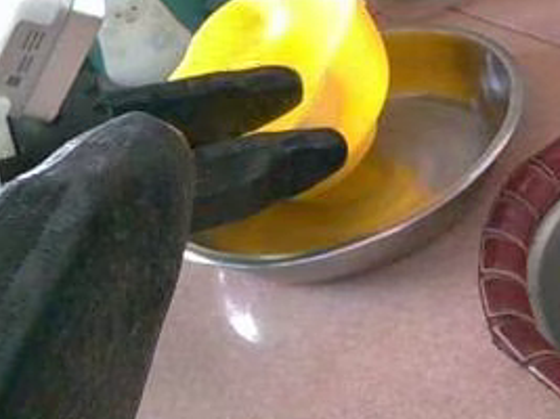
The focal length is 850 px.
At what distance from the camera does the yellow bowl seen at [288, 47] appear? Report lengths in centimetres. 33.6 centimeters.
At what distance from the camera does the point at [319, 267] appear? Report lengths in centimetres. 32.1 centimeters.
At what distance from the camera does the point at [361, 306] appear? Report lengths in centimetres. 31.3 centimeters.
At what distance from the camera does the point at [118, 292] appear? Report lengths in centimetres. 8.2 centimeters.
